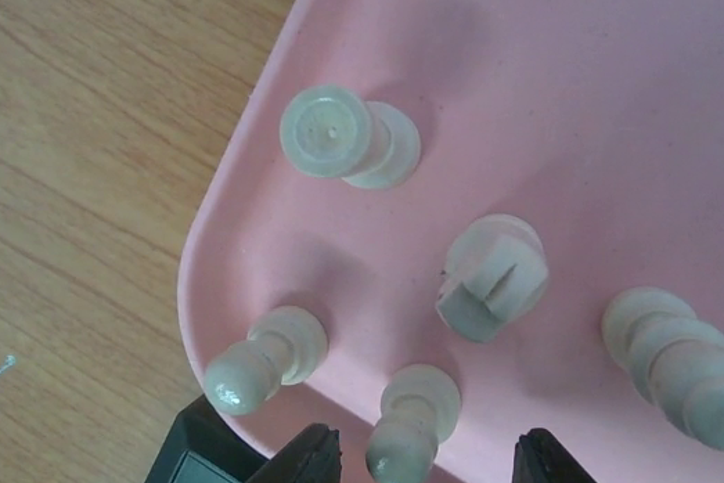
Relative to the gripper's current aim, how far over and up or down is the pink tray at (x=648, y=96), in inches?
Correction is 1.5 in right and 2.2 in up.
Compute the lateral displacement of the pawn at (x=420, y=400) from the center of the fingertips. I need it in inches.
Probably 0.1 in left.
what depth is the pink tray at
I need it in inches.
I'd estimate 3.8 in.
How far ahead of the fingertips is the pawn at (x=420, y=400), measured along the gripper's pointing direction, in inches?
Estimated 0.4 in.
